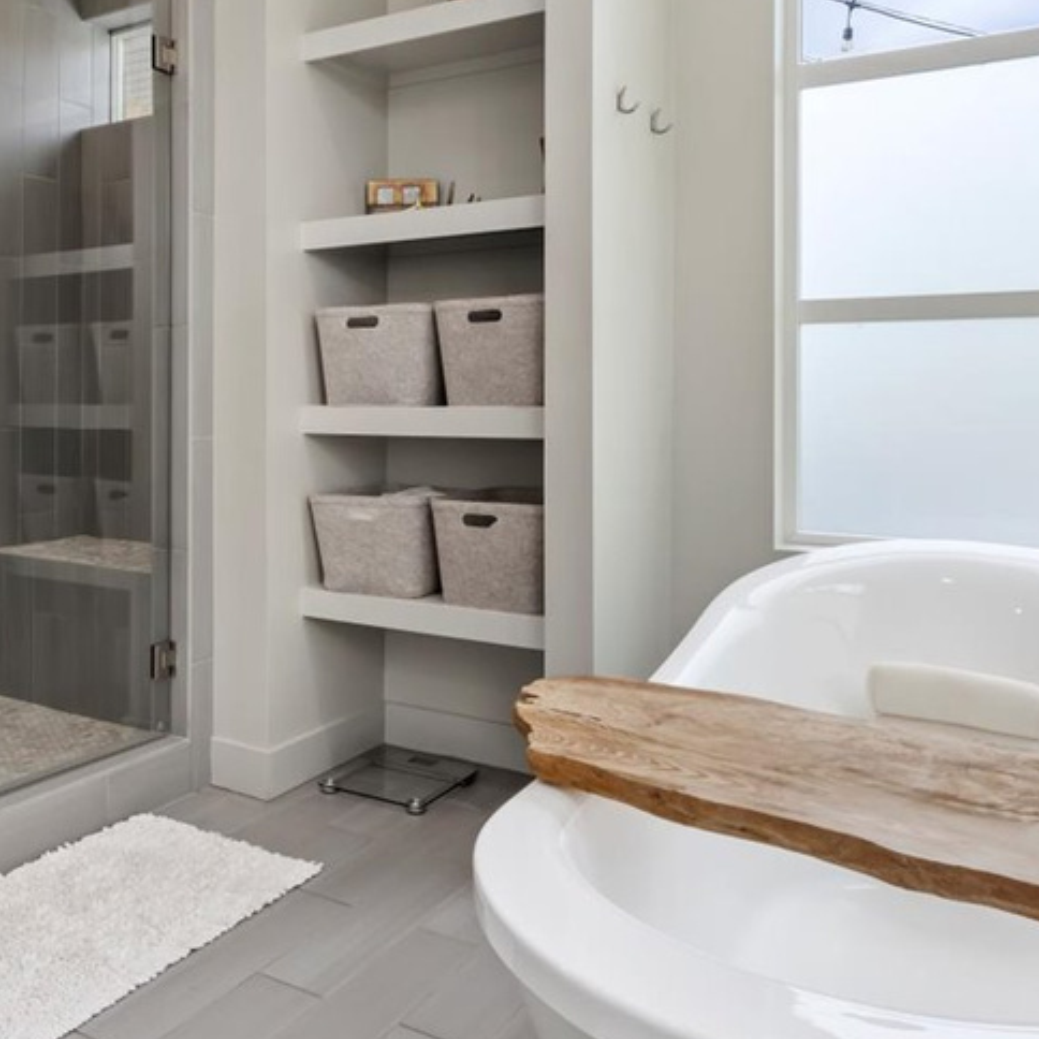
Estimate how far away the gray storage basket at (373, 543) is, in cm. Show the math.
Edges: (314, 543), (434, 543)
Physical span ≈ 28.4 cm
Span in the image = 434 - 314 = 120 px
Focal length ≈ 1080 px
Distance = focal length × physical span / span in the image = 1080 × 28.4 / 120 = 255.6 cm
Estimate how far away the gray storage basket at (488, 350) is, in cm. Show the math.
Edges: (489, 296), (489, 407)
Physical span ≈ 24.4 cm
Span in the image = 407 - 296 = 111 px
Distance = focal length × physical span / span in the image = 1080 × 24.4 / 111 = 237.4 cm
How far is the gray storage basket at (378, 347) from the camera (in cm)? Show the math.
Edges: (317, 354), (438, 355)
Physical span ≈ 28.4 cm
Span in the image = √((438 - 317)² + (355 - 354)²) = 121 px
Distance = focal length × physical span / span in the image = 1080 × 28.4 / 121 = 253.5 cm
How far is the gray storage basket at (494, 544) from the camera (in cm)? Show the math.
Edges: (487, 490), (487, 610)
Physical span ≈ 26.8 cm
Span in the image = 610 - 490 = 120 px
Distance = focal length × physical span / span in the image = 1080 × 26.8 / 120 = 241.2 cm
